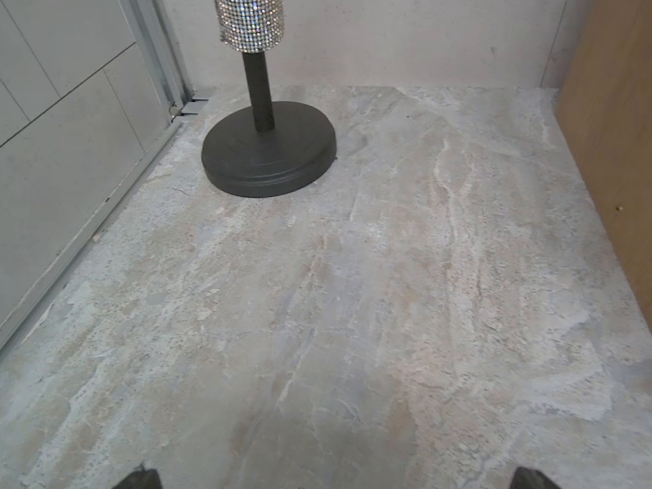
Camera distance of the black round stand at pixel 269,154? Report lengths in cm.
The camera is 30 cm from the black round stand at pixel 269,154.

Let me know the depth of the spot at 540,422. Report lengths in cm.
Somewhere near 16 cm.

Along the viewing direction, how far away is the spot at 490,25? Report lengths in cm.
34 cm.

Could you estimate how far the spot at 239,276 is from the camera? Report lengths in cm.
23 cm from the camera.

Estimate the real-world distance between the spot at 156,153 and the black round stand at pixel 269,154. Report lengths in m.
Roughly 0.13 m in a straight line.

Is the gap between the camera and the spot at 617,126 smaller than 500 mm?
yes

